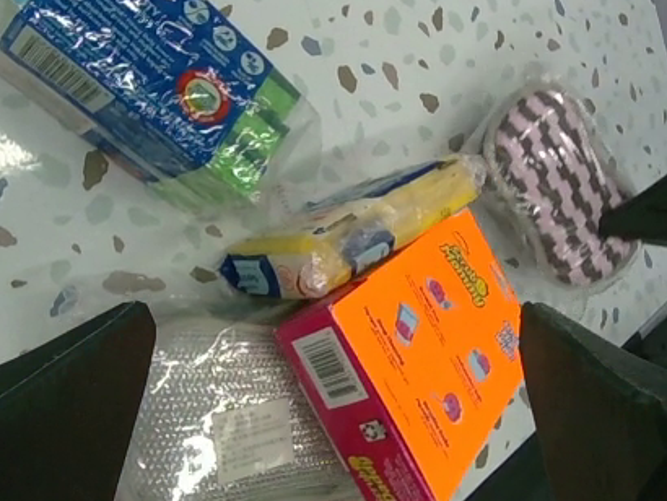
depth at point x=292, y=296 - 32 centimetres.
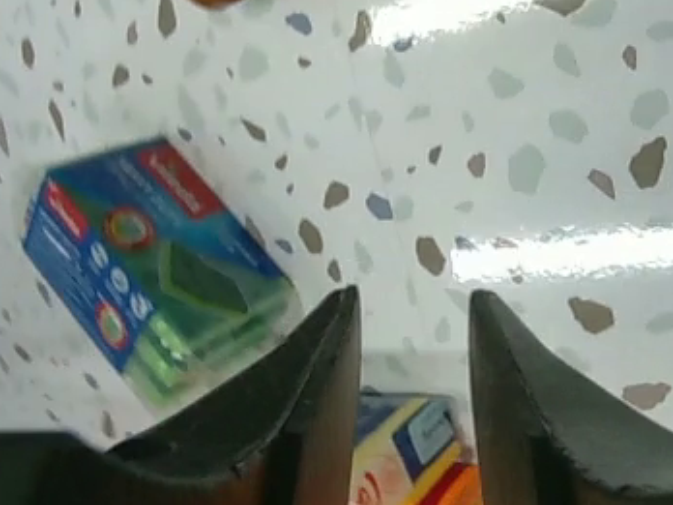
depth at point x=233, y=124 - 40 centimetres.
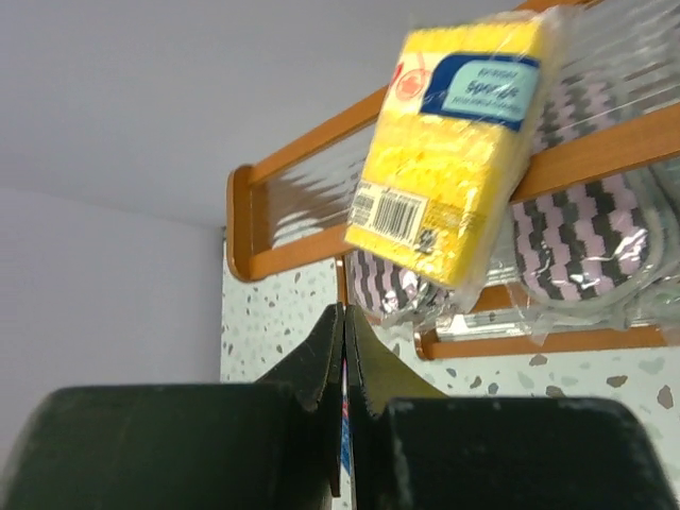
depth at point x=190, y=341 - 93 centimetres.
